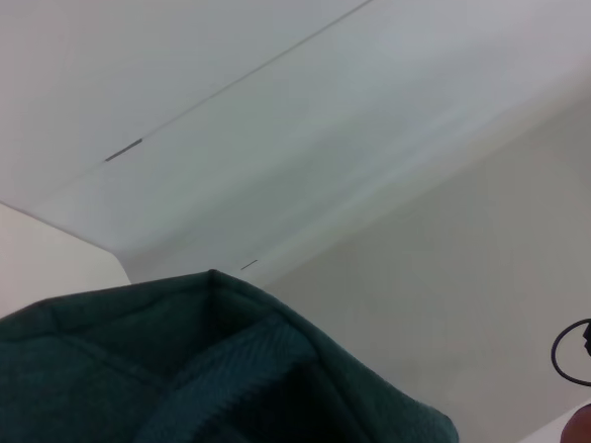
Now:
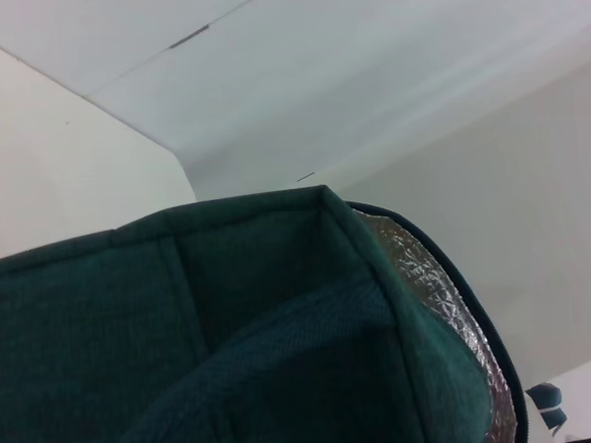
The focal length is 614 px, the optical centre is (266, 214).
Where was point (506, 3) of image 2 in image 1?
[416, 103]
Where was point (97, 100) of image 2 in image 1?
[34, 212]
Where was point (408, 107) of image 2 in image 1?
[339, 195]
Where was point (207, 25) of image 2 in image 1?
[140, 139]
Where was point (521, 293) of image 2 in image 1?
[463, 366]
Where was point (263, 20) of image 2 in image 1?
[192, 132]
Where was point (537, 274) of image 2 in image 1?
[476, 346]
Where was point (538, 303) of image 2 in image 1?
[480, 375]
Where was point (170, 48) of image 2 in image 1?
[105, 161]
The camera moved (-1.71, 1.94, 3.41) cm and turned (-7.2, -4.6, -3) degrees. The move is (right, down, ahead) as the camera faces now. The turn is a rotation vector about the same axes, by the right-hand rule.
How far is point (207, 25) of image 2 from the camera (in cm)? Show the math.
Same point in image 1: (140, 139)
Lens distortion: small
With the camera's turn undone = (140, 139) rotated by (7.2, 4.6, 3) degrees = (194, 55)
Shift in y = 55 - 25 = 30 px
Pixels from centre = 55 - 214 = -159 px
Depth = (focal length * move down - pixels from centre * move ahead) / shift = (614 * 1.94 - (-159) * 3.41) / 30 = (1191.16 - (-542.19)) / 30 = 1733.35 / 30 = 57.8 cm
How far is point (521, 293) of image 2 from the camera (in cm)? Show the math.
Same point in image 1: (463, 366)
Lens distortion: small
With the camera's turn undone = (463, 366) rotated by (7.2, 4.6, 3) degrees = (507, 301)
Shift in x = 507 - 521 = -14 px
Pixels from centre = 507 - 266 = 241 px
Depth = (focal length * move right - pixels from centre * move ahead) / shift = (614 * (-1.71) - 241 * 3.41) / (-14) = (-1049.94 - 821.81) / (-14) = -1871.75 / (-14) = 133.7 cm
